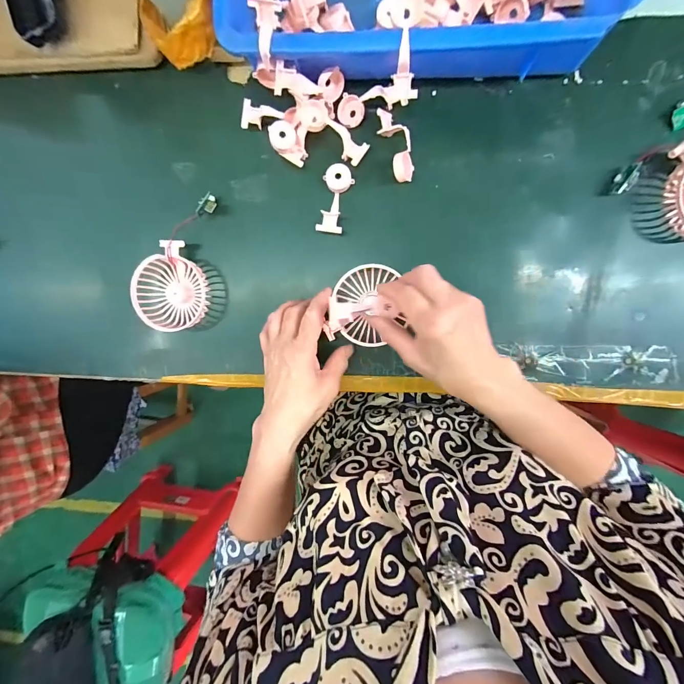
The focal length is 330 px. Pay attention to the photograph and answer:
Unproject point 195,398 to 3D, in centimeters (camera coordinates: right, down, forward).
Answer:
(-51.9, 19.8, 116.9)

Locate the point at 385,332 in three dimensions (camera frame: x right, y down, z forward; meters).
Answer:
(0.043, -0.010, 0.328)

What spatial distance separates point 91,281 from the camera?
0.607m

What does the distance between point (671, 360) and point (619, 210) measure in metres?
0.175

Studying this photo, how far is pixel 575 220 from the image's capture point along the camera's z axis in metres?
0.364

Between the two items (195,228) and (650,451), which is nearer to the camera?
(195,228)

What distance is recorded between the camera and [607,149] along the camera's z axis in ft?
1.157

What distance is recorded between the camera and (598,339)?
374 mm

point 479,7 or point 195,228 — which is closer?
point 479,7

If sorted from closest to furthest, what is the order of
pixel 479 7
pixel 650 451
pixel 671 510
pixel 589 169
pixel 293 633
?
pixel 293 633, pixel 671 510, pixel 479 7, pixel 589 169, pixel 650 451

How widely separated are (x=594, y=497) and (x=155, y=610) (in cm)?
88.1

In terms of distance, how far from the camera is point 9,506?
589mm

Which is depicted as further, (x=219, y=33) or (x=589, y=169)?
(x=589, y=169)

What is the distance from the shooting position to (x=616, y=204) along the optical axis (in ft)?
1.161

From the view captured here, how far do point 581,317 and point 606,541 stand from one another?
23.8 centimetres

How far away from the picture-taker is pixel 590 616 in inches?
7.32

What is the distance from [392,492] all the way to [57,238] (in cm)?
62.9

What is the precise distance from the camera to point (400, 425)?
37.6 centimetres

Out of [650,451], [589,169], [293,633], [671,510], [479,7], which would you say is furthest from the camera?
[650,451]

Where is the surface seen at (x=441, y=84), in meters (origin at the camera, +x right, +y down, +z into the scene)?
(0.108, -0.279, 0.357)

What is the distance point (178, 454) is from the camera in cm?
116.5

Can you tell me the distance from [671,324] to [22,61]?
78.9 centimetres

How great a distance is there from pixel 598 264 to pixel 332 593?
40.5cm
